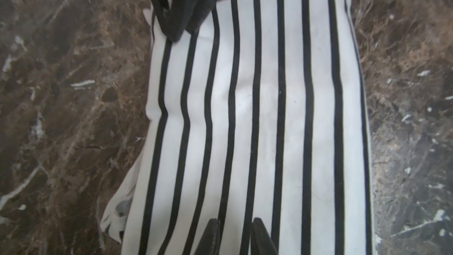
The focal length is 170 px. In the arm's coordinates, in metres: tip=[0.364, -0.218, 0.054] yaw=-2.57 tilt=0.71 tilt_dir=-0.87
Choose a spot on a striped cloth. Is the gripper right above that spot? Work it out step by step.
Striped cloth: at (256, 145)
Where the gripper would land: (239, 216)
Offset right in the image ≈ 0.013 m
Offset up in the image ≈ 0.045 m
Image right, in the arm's axes = (cos(yaw), sin(yaw)) = (cos(-2.57), sin(-2.57)) = (-0.841, -0.541)
Image up, in the arm's axes = (-sin(yaw), cos(yaw)) = (0.541, -0.841)
Move = offset right * image right + offset up * image up = 0.013 * (-0.841, -0.541) + 0.045 * (0.541, -0.841) = (0.013, -0.045) m
New position = tip + move = (0.364, -0.218) + (0.013, -0.045) = (0.377, -0.263) m
Distance to move = sqrt(0.013^2 + (-0.045)^2) = 0.047 m
Lined up (within 0.02 m)? 0.047 >= 0.02, so no
